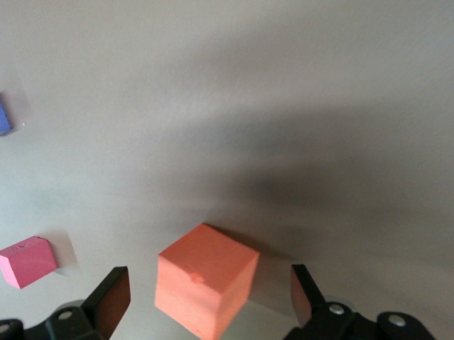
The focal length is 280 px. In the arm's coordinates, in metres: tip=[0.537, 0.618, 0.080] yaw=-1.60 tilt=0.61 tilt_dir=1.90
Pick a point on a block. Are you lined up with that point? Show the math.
Block: pixel (27, 261)
Spot straight below the gripper: (267, 216)
Gap right in the image ≈ -0.409 m
Gap up in the image ≈ -0.175 m
Image right, in the arm's axes = (cos(yaw), sin(yaw)) = (cos(-1.60), sin(-1.60)) = (-0.029, -1.000)
Image up, in the arm's axes = (-sin(yaw), cos(yaw)) = (1.000, -0.029)
Move = gap right × image right + gap up × image up = -0.409 × (-0.029, -1.000) + (-0.175) × (1.000, -0.029) = (-0.163, 0.414) m
New position = tip + move = (0.537, 0.618) + (-0.163, 0.414) = (0.374, 1.032) m
Length of the move = √((-0.163)² + 0.414²) = 0.445 m
Lined up (within 0.02 m)? 0.445 ≥ 0.02, so no
